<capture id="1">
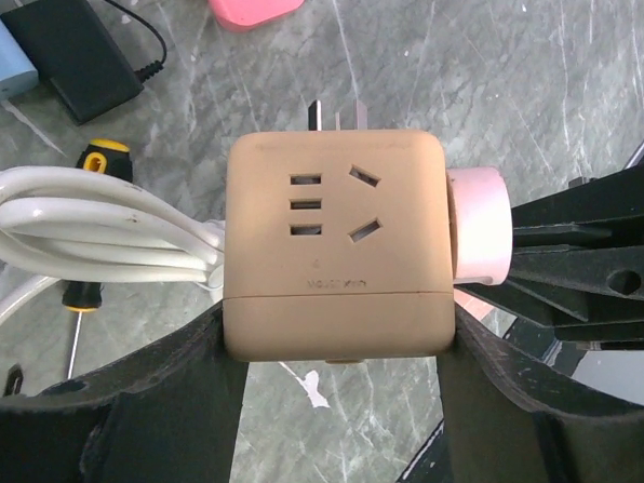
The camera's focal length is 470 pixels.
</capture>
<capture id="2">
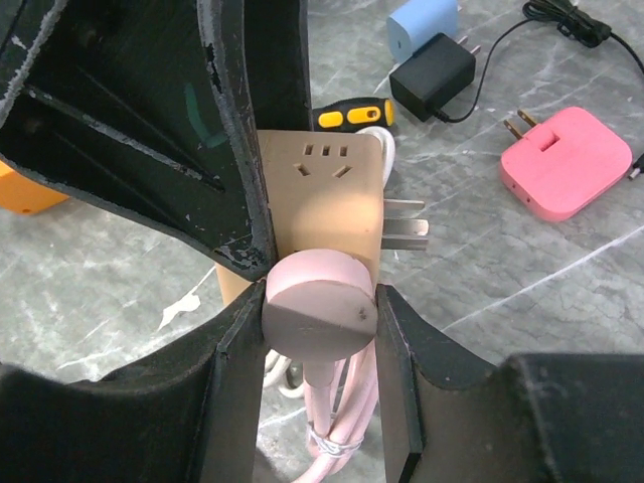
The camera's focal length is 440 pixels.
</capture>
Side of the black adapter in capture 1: left.
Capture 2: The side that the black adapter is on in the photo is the right.
